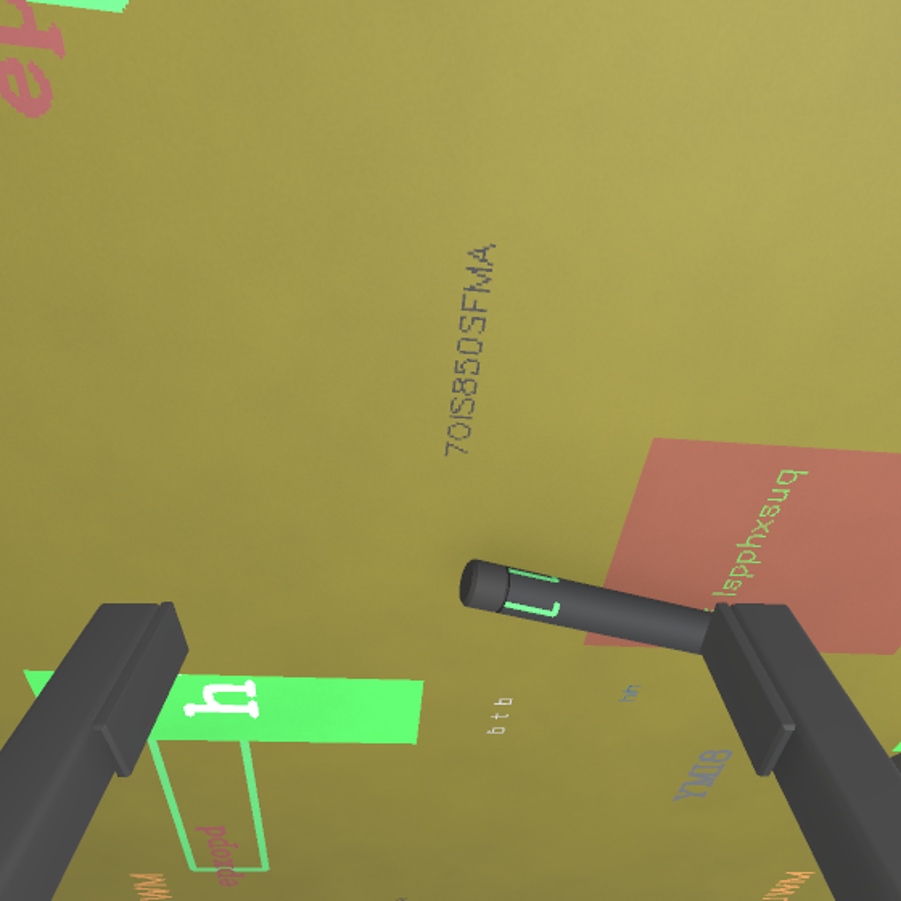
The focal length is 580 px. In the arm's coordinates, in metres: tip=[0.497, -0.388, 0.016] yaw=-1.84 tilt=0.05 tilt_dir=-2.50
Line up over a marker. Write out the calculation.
Marker: pixel (581, 607)
Spot straight below the gripper: (439, 476)
Gap right in the image ≈ 0.037 m
Gap up in the image ≈ -0.036 m
Image right, in the arm's axes = (cos(yaw), sin(yaw)) = (cos(-1.84), sin(-1.84)) = (-0.266, -0.964)
Image up, in the arm's axes = (-sin(yaw), cos(yaw)) = (0.964, -0.266)
Move = gap right × image right + gap up × image up = 0.037 × (-0.266, -0.964) + (-0.036) × (0.964, -0.266) = (-0.045, -0.026) m
New position = tip + move = (0.497, -0.388) + (-0.045, -0.026) = (0.452, -0.414) m
Distance to move = √((-0.045)² + (-0.026)²) = 0.052 m
Lined up to begin with (within 0.02 m)? 0.052 ≥ 0.02, so no
